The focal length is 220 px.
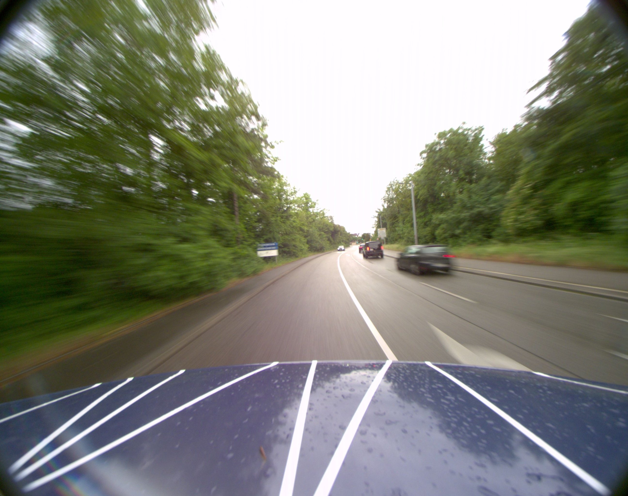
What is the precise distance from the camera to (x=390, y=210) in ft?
196

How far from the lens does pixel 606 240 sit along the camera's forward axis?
37.5 ft

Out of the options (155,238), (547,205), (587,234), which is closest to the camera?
(155,238)

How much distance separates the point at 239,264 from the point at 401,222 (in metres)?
46.4

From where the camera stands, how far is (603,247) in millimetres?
9572

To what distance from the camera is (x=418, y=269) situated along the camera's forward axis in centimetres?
1020

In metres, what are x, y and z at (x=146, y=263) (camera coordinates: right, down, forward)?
(-4.02, 0.30, 5.25)

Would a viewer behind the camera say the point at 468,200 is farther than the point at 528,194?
Yes

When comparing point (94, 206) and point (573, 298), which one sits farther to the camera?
point (573, 298)

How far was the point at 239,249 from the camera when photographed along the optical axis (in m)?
13.3

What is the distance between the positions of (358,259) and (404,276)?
14.3 m

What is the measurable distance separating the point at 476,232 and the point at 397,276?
42.4 ft

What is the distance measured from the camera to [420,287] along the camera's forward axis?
28.5 ft

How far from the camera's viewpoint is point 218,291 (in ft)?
25.0

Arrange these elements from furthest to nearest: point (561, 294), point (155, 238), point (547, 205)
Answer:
point (547, 205) → point (561, 294) → point (155, 238)

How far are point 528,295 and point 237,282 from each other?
34.4 feet

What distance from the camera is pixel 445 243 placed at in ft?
74.7

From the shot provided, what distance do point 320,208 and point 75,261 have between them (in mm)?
58757

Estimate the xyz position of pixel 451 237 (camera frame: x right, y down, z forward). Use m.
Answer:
(13.40, -1.24, 21.75)

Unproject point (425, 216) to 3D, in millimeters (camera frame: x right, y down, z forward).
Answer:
(16594, -5038, 33178)

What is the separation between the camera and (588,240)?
12.0 m

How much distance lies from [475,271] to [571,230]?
725 centimetres

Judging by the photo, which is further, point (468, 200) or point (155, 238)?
point (468, 200)
